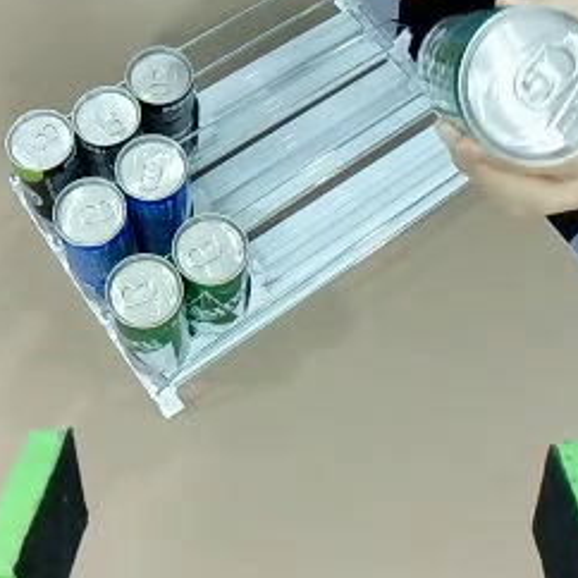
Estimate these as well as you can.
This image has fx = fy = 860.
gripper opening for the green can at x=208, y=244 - 4.1 cm
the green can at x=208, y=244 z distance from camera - 57.7 cm
